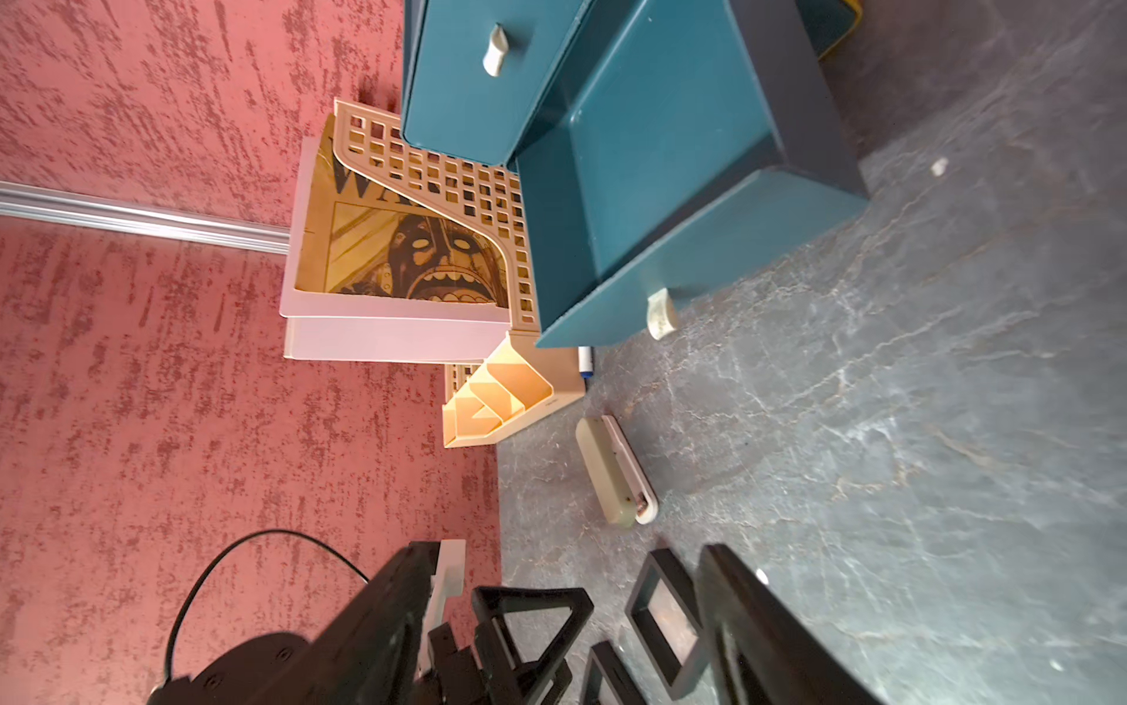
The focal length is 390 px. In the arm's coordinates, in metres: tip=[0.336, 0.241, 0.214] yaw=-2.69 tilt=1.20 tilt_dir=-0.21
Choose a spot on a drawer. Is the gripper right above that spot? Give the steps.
Drawer: pixel (467, 111)
Where the gripper would land: (949, 495)
Offset right in the image ≈ -0.148 m
Offset up in the image ≈ 0.217 m
Image right, in the arm's axes = (cos(yaw), sin(yaw)) = (cos(-2.69), sin(-2.69)) = (-0.900, -0.436)
Image up, in the arm's axes = (-sin(yaw), cos(yaw)) = (0.436, -0.900)
Move = offset right · image right + offset up · image up = -0.148 · (-0.900, -0.436) + 0.217 · (0.436, -0.900) = (0.228, -0.131) m
New position = tip + move = (0.336, 0.241) + (0.228, -0.131) = (0.564, 0.110) m
Length of the move = √(0.228² + (-0.131)²) = 0.263 m
Lined up (within 0.02 m)? 0.263 ≥ 0.02, so no
